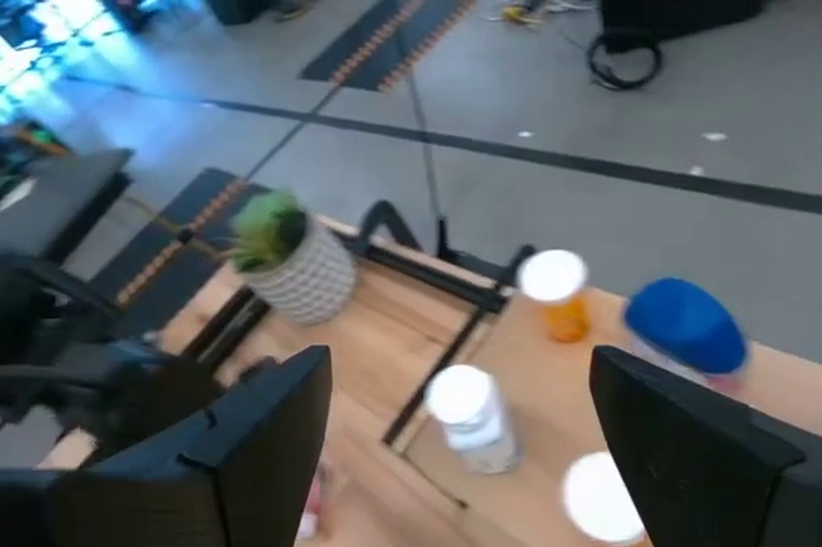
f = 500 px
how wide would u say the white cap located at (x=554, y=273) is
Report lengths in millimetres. 49 mm.
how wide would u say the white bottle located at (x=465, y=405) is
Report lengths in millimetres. 42 mm.
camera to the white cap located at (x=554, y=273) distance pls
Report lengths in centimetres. 35.8 cm.
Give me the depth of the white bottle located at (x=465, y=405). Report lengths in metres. 0.303 m.
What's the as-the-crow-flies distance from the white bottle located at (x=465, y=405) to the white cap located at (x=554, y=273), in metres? 0.120 m.
